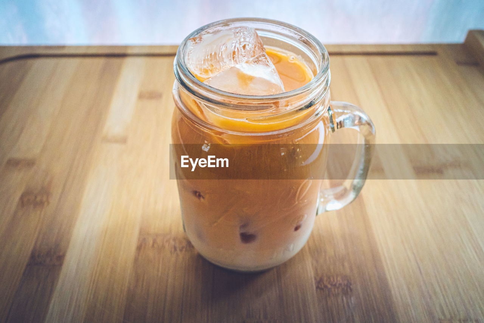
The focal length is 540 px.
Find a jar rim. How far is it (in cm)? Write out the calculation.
Position in the image: (241, 99)
Edges: (173, 67), (328, 61)
Size in pixels = √((328 − 173)² + (67 − 61)²) = 155 px
Actual size ≈ 7.1 cm
Distance = focal length × actual size ÷ size in pixels = 540 × 7.1 ÷ 155 = 24.7 cm
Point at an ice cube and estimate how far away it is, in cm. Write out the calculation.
Position in the image: (221, 50)
Edges: (186, 62), (259, 38)
Size in pixels = √((259 − 186)² + (62 − 38)²) = 77 px
Actual size ≈ 3.7 cm
Distance = focal length × actual size ÷ size in pixels = 540 × 3.7 ÷ 77 = 25.9 cm
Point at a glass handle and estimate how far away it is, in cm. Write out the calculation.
Position in the image: (361, 156)
Edges: (340, 207), (356, 106)
Size in pixels = √((356 − 340)² + (207 − 106)²) = 102 px
Actual size ≈ 5.7 cm
Distance = focal length × actual size ÷ size in pixels = 540 × 5.7 ÷ 102 = 30.2 cm
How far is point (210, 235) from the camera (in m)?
0.283
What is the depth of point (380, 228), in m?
0.329
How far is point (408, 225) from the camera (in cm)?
33.1
